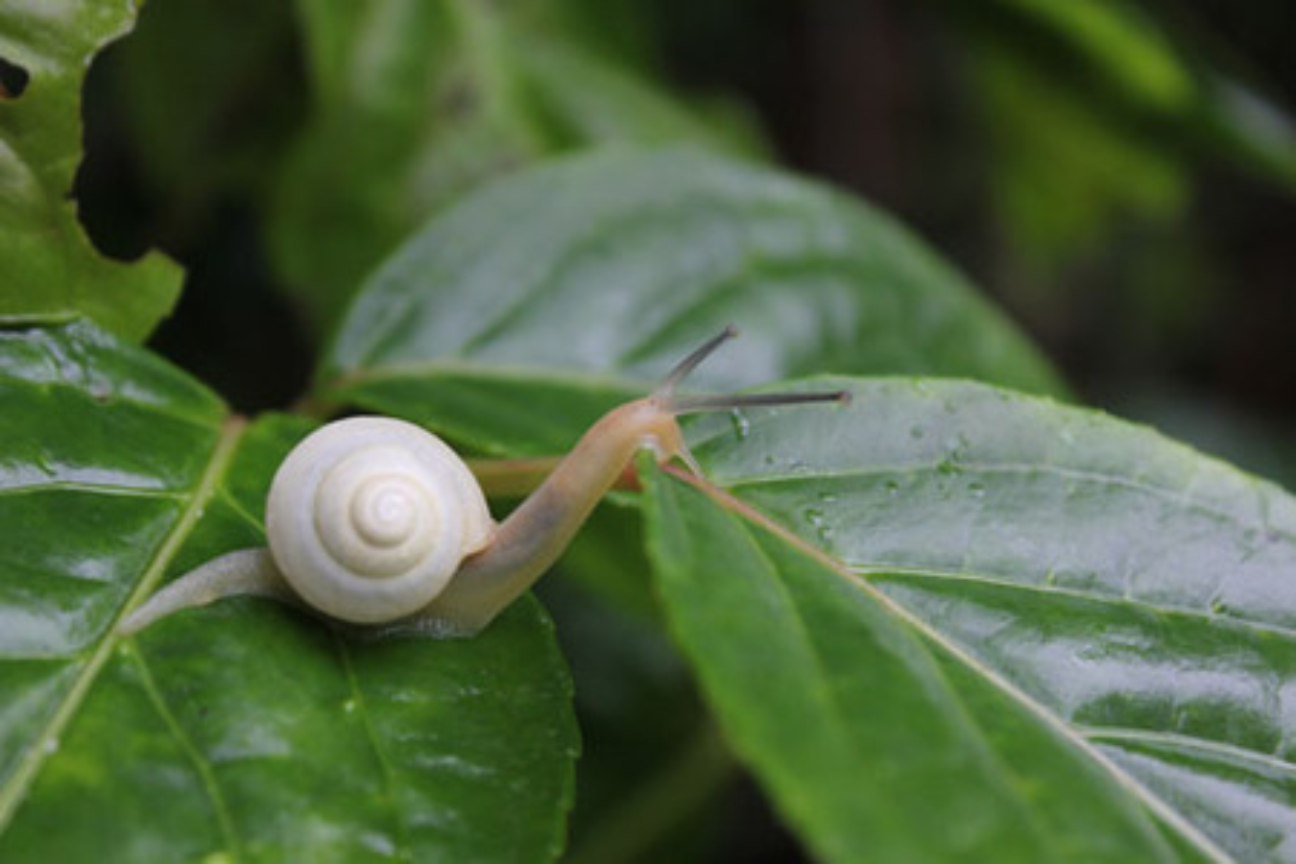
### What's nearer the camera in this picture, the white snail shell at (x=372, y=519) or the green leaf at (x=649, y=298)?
Going with the white snail shell.

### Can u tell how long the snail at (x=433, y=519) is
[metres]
Maybe 0.05 m.

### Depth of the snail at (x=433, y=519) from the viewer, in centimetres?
Estimated at 16 cm.

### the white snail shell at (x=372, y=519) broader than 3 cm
No.

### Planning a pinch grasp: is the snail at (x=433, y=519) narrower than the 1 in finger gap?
Yes.

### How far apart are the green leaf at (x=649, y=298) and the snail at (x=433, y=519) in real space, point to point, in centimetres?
Best guess: 6 cm.

